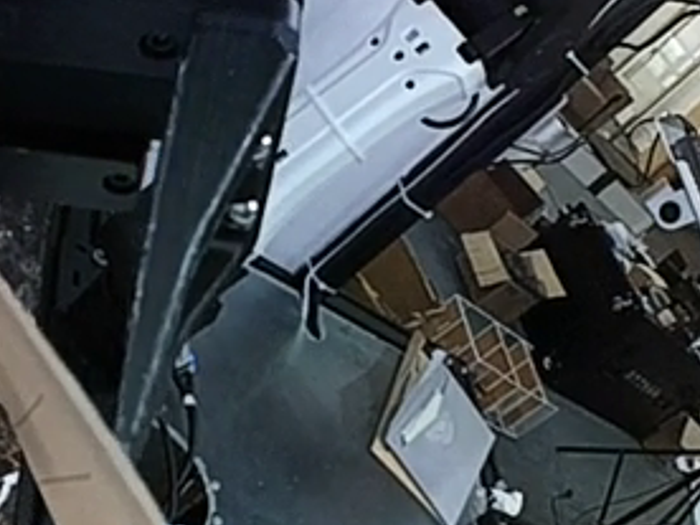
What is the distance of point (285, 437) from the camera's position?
71.0 centimetres

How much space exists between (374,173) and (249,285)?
15.7 centimetres

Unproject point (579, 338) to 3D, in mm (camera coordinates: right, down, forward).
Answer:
(959, 310, 3546)

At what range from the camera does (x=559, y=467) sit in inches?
124.17

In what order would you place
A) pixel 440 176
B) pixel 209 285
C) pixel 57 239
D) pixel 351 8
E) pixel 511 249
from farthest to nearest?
pixel 511 249, pixel 440 176, pixel 351 8, pixel 57 239, pixel 209 285

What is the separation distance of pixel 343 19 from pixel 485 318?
8.459ft

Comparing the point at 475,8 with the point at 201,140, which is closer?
the point at 201,140

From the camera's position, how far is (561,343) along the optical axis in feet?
11.754

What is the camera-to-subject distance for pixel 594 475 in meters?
3.362

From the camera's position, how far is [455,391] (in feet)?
3.215

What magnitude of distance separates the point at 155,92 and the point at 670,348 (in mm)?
3776

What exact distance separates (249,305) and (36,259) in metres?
0.232

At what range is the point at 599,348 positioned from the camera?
11.701 ft

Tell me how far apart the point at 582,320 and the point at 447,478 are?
2.865m

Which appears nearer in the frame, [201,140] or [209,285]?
[201,140]

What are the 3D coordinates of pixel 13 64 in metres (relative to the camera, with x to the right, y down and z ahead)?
(-0.071, -0.043, 0.173)

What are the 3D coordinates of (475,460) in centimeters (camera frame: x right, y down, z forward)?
(13.9, 21.1, 92.2)

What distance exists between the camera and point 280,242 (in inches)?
33.67

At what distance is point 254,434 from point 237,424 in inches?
0.73

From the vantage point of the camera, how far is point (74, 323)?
1.910 feet

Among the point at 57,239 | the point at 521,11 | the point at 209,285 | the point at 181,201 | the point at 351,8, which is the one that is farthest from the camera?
the point at 351,8

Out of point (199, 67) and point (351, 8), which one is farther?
point (351, 8)

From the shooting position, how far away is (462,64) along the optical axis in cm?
49.7
